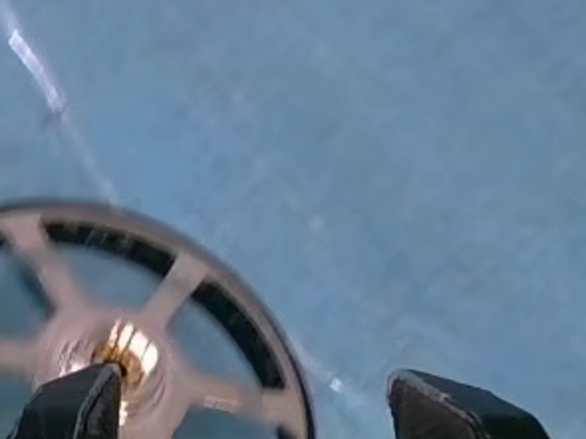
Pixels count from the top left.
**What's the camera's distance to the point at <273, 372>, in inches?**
5.8 inches

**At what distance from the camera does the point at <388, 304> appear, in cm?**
19.2 centimeters

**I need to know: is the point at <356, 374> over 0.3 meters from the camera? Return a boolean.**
false

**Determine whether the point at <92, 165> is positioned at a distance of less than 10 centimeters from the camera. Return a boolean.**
false

